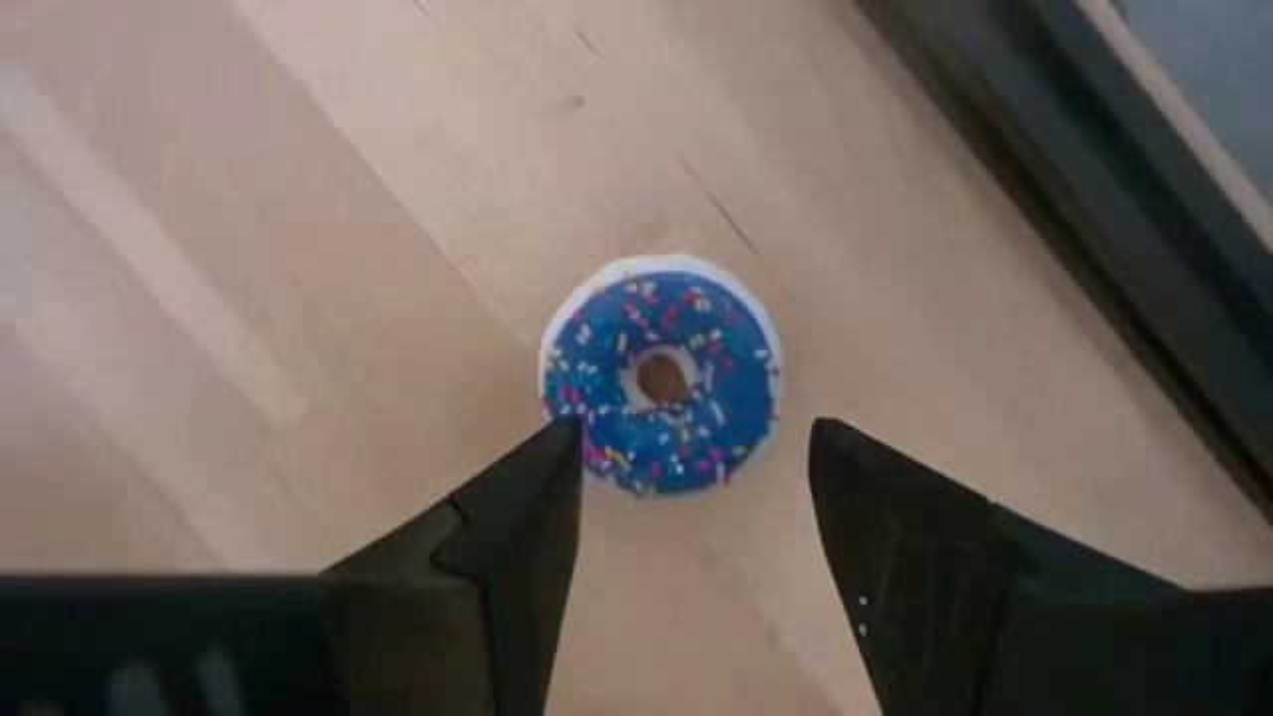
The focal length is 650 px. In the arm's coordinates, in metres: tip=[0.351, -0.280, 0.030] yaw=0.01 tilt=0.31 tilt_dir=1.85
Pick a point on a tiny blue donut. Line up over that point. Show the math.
Tiny blue donut: at (661, 307)
Spot straight below the gripper: (696, 442)
Offset right in the image ≈ -0.008 m
Offset up in the image ≈ 0.027 m
Image right, in the arm's axes = (cos(yaw), sin(yaw)) = (cos(0.01), sin(0.01)) = (1.000, 0.010)
Image up, in the arm's axes = (-sin(yaw), cos(yaw)) = (-0.010, 1.000)
Move = offset right × image right + offset up × image up = -0.008 × (1.000, 0.010) + 0.027 × (-0.010, 1.000) = (-0.008, 0.027) m
Target = tip + move = (0.351, -0.280) + (-0.008, 0.027) = (0.343, -0.253) m
Length of the move = √((-0.008)² + 0.027²) = 0.028 m
Lined up already (within 0.02 m)? 0.028 ≥ 0.02, so no
